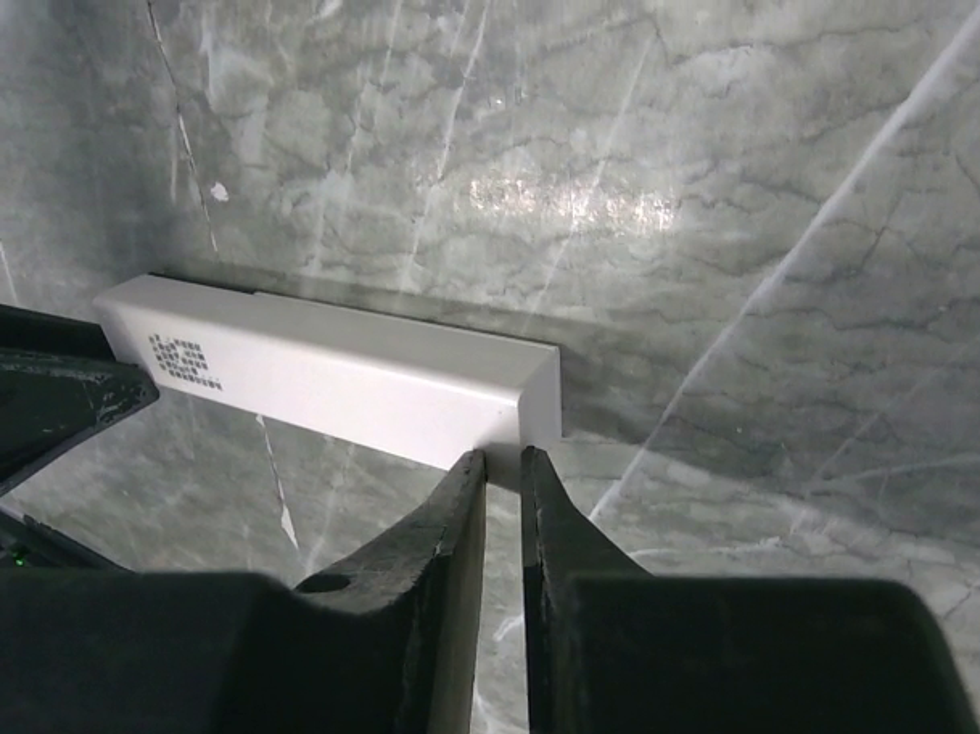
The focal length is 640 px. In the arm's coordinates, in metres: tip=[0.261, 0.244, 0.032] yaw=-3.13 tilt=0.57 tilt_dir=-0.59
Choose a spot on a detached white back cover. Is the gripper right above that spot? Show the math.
Detached white back cover: pixel (424, 393)
Where the gripper would land: (504, 462)
Error right in the picture ≈ -0.018 m
Error up in the picture ≈ 0.017 m
Picture right, in the arm's axes = (cos(yaw), sin(yaw)) = (cos(-3.13), sin(-3.13)) = (-1.000, -0.012)
Picture up, in the arm's axes = (-sin(yaw), cos(yaw)) = (0.012, -1.000)
Move = error right × picture right + error up × picture up = -0.018 × (-1.000, -0.012) + 0.017 × (0.012, -1.000) = (0.018, -0.017) m
Goal = tip + move = (0.261, 0.244) + (0.018, -0.017) = (0.279, 0.227) m
Length of the move = √(0.018² + (-0.017)²) = 0.025 m
Lined up (within 0.02 m)? 0.025 ≥ 0.02, so no
